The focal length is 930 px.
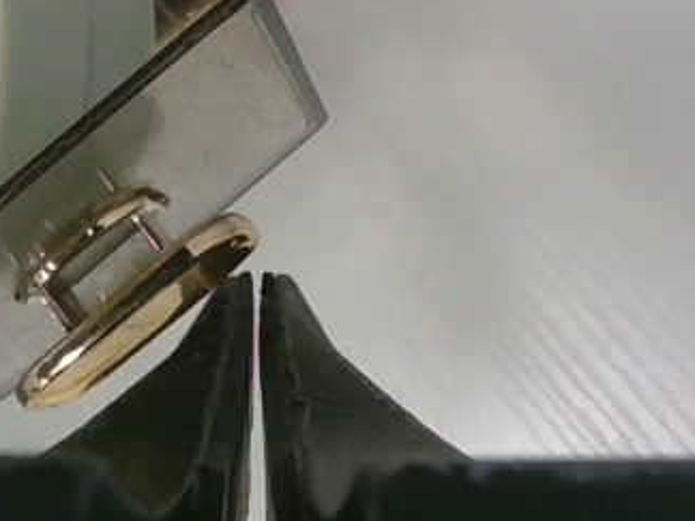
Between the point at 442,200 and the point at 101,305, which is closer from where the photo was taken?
the point at 101,305

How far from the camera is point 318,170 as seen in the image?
247 millimetres

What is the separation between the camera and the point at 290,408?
0.297 ft

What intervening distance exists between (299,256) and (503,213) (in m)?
0.05

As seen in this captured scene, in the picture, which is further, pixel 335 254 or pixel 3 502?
pixel 335 254

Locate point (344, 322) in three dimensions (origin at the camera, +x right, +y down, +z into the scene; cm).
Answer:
(-0.1, 1.6, 24.4)

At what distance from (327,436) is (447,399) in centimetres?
16.1

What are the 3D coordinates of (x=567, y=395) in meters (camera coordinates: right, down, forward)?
(0.054, 0.033, 0.238)

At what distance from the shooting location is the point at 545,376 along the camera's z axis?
0.24 meters

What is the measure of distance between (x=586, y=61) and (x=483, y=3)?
0.100ft

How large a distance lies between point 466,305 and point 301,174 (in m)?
0.06

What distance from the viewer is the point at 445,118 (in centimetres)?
24.4

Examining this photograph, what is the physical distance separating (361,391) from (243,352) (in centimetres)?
1.9

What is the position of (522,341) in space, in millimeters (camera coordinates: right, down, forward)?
(43, 20, 240)

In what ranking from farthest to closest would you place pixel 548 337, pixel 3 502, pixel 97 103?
pixel 548 337
pixel 97 103
pixel 3 502

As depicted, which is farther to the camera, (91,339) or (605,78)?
(605,78)

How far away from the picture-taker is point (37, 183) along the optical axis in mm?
120

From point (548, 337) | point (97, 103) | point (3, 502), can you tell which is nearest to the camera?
point (3, 502)

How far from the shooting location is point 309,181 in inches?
9.72

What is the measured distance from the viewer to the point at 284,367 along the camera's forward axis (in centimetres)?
10.2

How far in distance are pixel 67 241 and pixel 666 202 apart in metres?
0.16

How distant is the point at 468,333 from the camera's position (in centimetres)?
24.1

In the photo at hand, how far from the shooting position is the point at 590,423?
23.7cm
